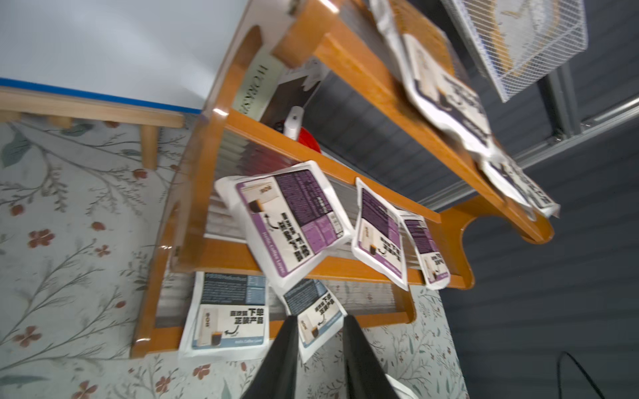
Straight-line range from the fingertips to the white bag at (287,211): 0.12 m.
